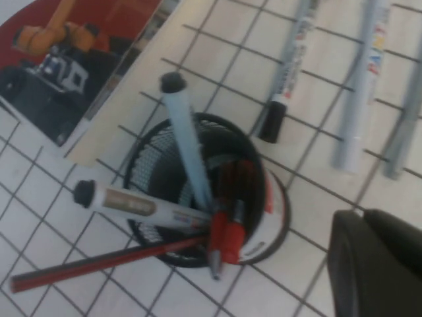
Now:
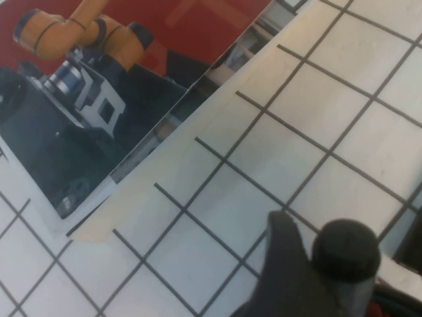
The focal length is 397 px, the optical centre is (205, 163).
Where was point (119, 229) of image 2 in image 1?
[100, 158]
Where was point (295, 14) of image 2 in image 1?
[178, 1]
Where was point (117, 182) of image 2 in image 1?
[89, 120]
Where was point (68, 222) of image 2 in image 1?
[64, 149]
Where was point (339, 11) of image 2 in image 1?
out of view
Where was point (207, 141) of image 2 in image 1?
[146, 92]
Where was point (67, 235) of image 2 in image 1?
[64, 157]
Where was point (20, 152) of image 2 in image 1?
[26, 115]
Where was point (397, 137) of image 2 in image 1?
[255, 67]
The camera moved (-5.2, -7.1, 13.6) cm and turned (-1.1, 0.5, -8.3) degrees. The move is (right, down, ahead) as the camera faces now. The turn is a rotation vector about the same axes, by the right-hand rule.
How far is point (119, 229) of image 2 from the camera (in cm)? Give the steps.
In image 1: (100, 158)
Lens distortion: small
With the camera's turn undone = (100, 158) rotated by (1.1, -0.5, 8.3) degrees = (99, 135)
Shift in y = 135 - 229 = -94 px
Pixels from centre = 135 - 163 = -28 px
Depth = (focal length * move down - pixels from centre * move ahead) / shift = (397 * (-7.1) - (-28) * 13.6) / (-94) = (-2818.7 - (-380.8)) / (-94) = -2437.9 / (-94) = 25.9 cm
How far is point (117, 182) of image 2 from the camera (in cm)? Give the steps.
In image 1: (89, 120)
Lens distortion: small
With the camera's turn undone = (89, 120) rotated by (1.1, -0.5, 8.3) degrees = (93, 96)
Shift in y = 96 - 182 = -86 px
Pixels from centre = 96 - 163 = -67 px
Depth = (focal length * move down - pixels from centre * move ahead) / shift = (397 * (-7.1) - (-67) * 13.6) / (-86) = (-2818.7 - (-911.2)) / (-86) = -1907.5 / (-86) = 22.2 cm
